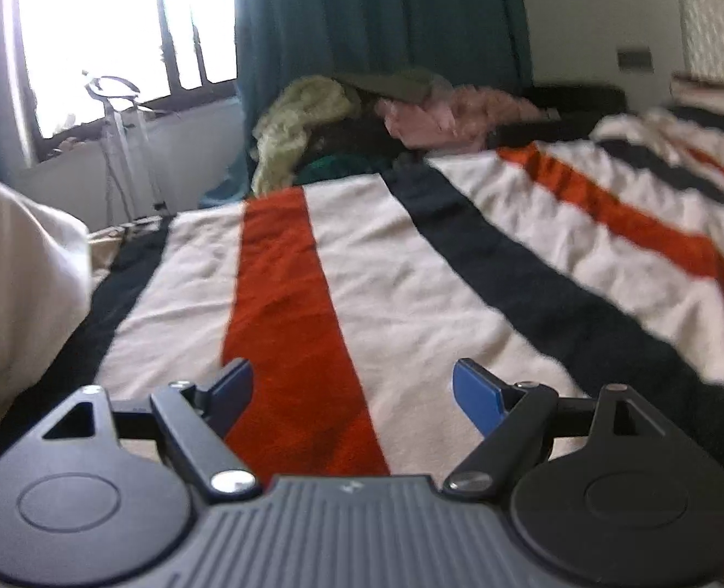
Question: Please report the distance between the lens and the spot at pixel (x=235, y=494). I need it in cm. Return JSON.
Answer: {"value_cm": 5.5}

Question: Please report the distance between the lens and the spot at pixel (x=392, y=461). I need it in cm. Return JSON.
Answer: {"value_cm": 18.3}

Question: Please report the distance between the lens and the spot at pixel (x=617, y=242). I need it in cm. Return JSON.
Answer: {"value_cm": 35.4}

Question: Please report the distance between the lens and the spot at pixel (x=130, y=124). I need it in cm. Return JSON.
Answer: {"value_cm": 135.9}

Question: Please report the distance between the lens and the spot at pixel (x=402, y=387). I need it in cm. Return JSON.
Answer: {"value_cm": 23.1}

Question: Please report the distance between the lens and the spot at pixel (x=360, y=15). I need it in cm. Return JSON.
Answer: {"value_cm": 139.4}

